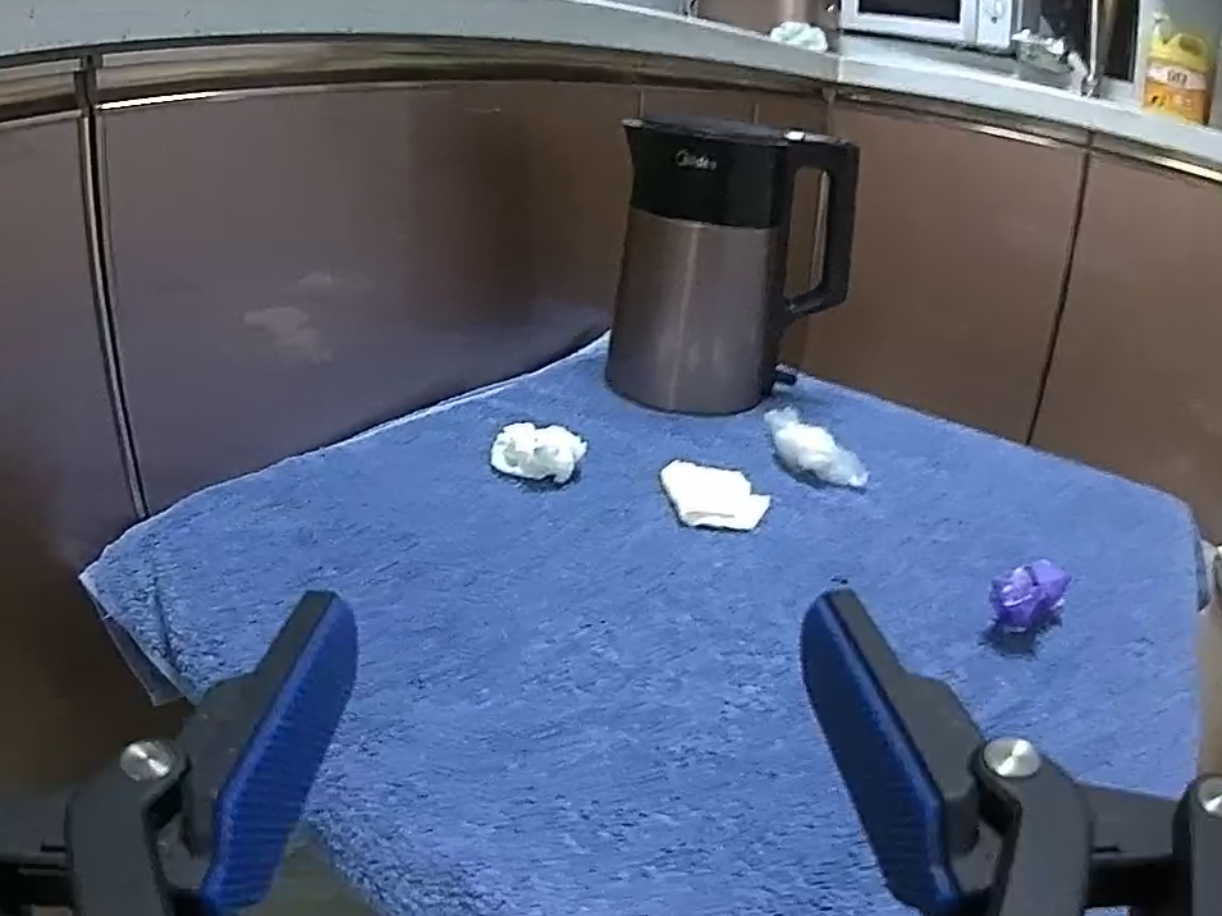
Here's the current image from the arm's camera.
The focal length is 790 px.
Operator: Before I do anything, I need to know how wide the kettle at pixel (701, 312) is.
Options: 8 in | 5 in
Robot: 8 in
Operator: Let me know the depth of the kettle at pixel (701, 312).
Options: 13 in | 25 in
Robot: 25 in
Operator: Which lies at a shorter distance from the camera: the white tissue at pixel (708, 498) or the blue towel at pixel (580, 781)?
Options: the blue towel | the white tissue
Robot: the blue towel
